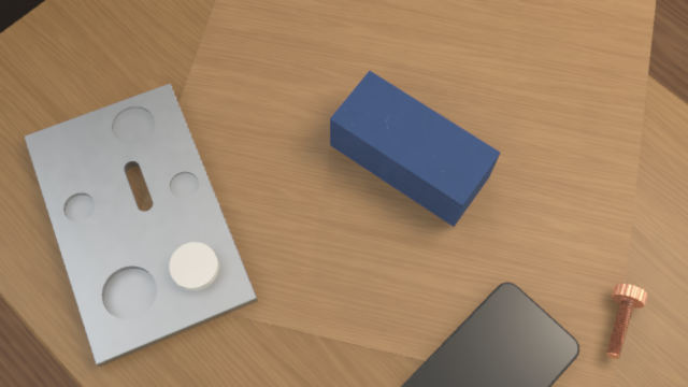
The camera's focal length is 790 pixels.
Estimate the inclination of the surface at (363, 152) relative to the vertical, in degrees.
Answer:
0 deg
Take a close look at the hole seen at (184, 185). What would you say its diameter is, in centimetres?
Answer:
2.3 centimetres
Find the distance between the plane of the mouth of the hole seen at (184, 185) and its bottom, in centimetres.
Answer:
0.3 centimetres
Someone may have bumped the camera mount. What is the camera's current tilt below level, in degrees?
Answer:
68 deg
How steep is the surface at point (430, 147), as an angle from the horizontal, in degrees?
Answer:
0 deg
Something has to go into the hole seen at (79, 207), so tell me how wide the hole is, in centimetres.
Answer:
2.4 centimetres
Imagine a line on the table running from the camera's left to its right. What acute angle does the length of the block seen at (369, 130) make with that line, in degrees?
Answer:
36 deg
